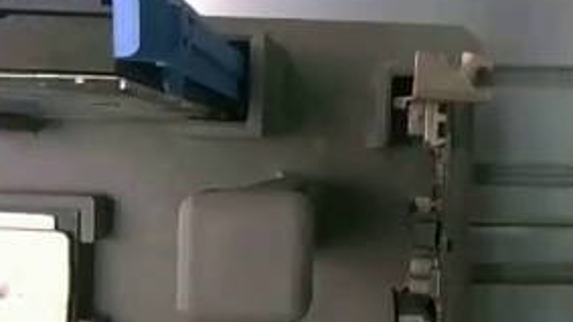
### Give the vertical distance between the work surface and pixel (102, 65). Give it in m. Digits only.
0.158

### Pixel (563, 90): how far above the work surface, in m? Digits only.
0.000

